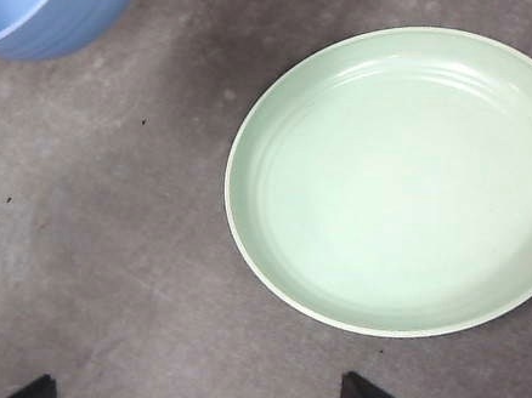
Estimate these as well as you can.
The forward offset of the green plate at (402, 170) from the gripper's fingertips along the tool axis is 23.4 centimeters.
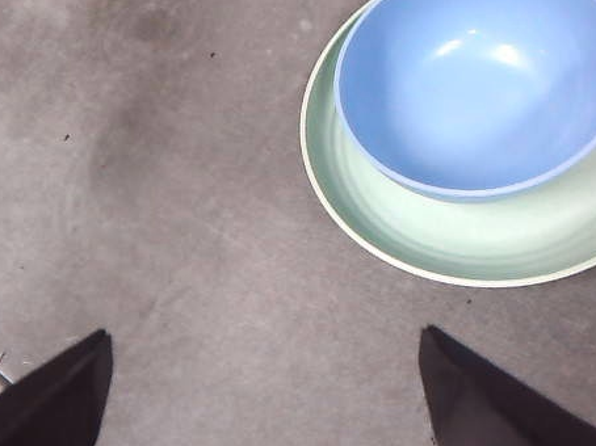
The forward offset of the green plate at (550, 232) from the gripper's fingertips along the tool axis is 17.6 centimeters.
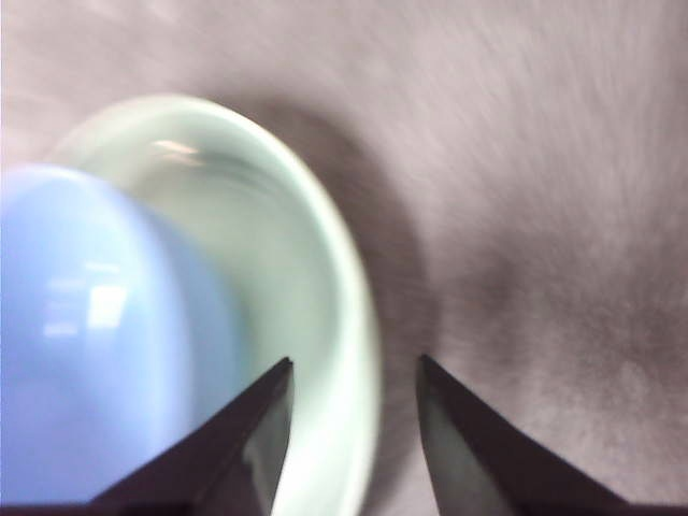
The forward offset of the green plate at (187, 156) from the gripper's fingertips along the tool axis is 10.9 centimeters.
